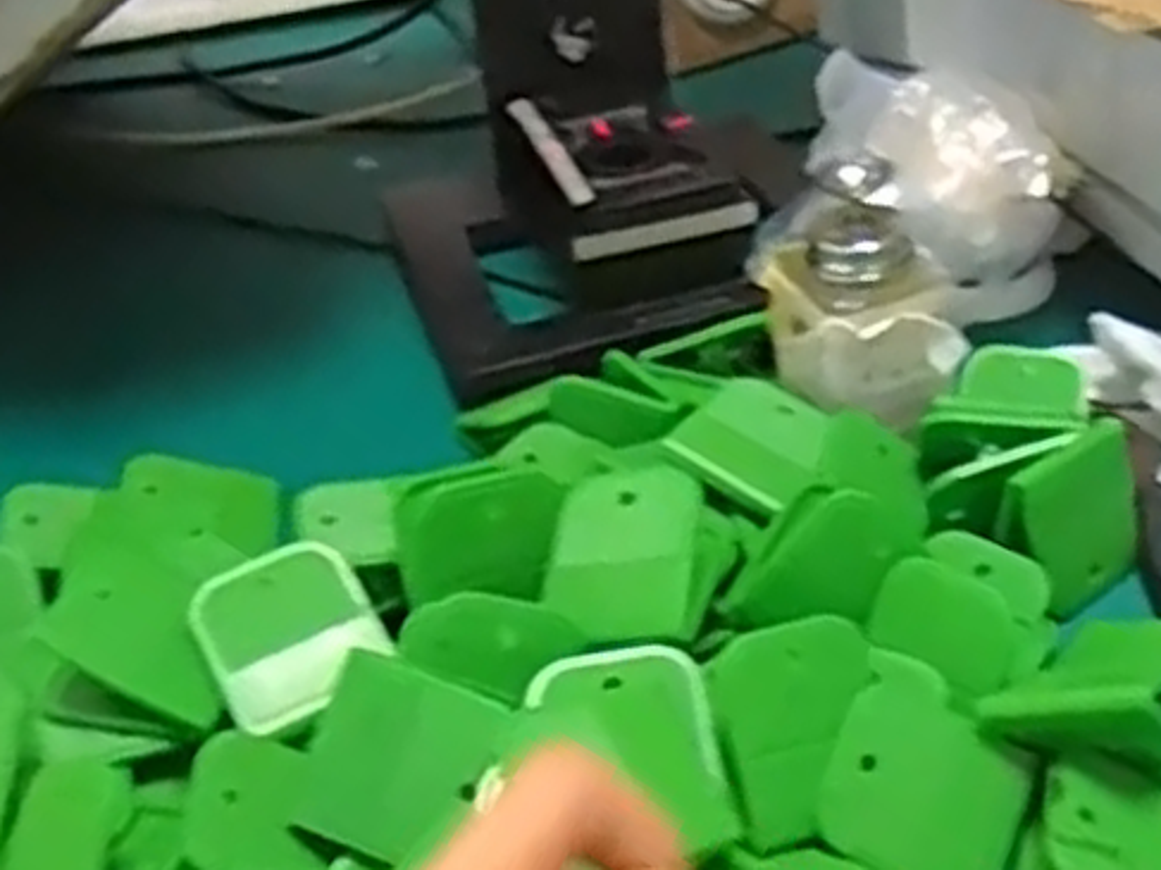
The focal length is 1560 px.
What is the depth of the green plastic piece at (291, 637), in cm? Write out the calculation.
Edge pixels: (211, 674), (368, 595)
True size ≈ 5.2 cm
Size in pixels = √((368 − 211)² + (674 − 595)²) = 176 px
Depth = focal length × true size ÷ size in pixels = 1560 × 5.2 ÷ 176 = 46.1 cm
